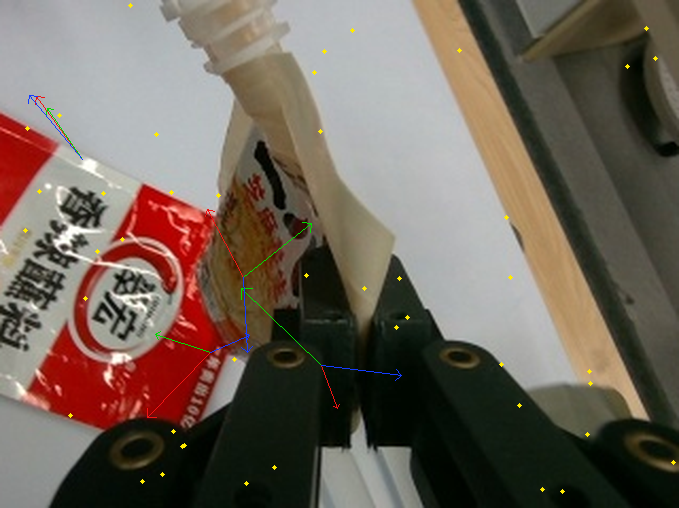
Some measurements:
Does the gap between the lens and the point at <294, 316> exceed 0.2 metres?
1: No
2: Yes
1
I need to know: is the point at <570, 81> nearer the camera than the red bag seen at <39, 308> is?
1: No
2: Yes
1
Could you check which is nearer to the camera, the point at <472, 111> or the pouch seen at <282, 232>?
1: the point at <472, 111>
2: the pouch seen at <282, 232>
2
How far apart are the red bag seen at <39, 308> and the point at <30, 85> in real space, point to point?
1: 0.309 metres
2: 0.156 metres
2
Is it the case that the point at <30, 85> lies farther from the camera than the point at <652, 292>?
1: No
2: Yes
1
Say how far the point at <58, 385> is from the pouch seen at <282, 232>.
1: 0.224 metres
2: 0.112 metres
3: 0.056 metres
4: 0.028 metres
1
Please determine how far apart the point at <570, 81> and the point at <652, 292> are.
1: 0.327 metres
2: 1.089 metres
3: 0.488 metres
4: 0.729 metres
4
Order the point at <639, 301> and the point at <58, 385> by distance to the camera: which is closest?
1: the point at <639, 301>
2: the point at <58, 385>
2
